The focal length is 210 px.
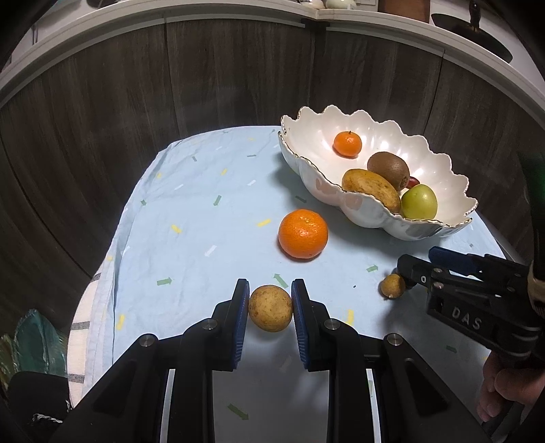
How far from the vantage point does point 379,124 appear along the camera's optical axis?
30.8 cm

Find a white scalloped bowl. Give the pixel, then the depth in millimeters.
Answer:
[341, 201], 174 millimeters

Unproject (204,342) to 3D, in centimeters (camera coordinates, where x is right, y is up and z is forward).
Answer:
(-2.3, -3.9, 6.4)

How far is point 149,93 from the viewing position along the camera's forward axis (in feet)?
0.982

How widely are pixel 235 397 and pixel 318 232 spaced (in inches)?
5.66

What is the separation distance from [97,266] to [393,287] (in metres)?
0.651

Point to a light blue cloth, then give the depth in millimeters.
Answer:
(191, 218), 214 millimeters

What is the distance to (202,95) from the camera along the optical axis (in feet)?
1.251

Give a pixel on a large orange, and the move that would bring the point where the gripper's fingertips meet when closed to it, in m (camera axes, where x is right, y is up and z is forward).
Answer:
[303, 233], offset (0.028, 0.033, 0.038)

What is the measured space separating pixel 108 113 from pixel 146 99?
0.278 ft

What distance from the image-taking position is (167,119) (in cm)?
36.6

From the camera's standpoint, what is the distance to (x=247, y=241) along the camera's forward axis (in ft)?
0.651

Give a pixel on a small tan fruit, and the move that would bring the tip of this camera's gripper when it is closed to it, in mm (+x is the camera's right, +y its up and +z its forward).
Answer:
(392, 285), offset (105, -11, 21)

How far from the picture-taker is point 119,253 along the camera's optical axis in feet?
0.569

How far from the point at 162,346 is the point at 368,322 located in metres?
0.149

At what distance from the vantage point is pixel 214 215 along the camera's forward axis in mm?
218

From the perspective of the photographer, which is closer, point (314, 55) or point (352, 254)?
point (352, 254)

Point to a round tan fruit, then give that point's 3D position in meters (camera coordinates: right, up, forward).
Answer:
(270, 308), at (0.000, -0.040, 0.102)

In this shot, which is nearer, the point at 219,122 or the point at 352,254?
the point at 352,254

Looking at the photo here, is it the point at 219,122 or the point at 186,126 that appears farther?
the point at 219,122

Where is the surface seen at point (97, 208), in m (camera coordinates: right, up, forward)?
(-0.397, 0.053, 0.359)

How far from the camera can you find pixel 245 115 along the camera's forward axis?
492 millimetres
